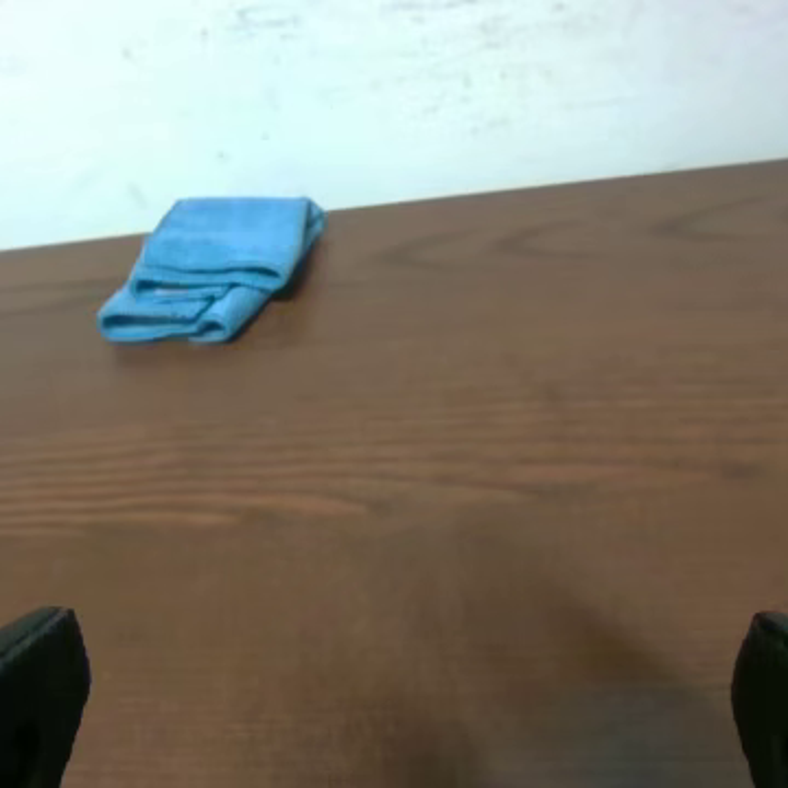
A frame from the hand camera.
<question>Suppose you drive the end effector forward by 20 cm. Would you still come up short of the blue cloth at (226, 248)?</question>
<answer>yes</answer>
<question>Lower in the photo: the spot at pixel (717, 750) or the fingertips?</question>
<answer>the spot at pixel (717, 750)</answer>
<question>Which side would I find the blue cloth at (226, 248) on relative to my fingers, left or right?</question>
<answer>left</answer>
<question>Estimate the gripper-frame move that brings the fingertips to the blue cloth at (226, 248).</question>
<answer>12.2 cm to the left; 5.2 cm down; 41.2 cm forward</answer>
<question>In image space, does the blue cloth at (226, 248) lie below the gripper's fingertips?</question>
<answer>no</answer>
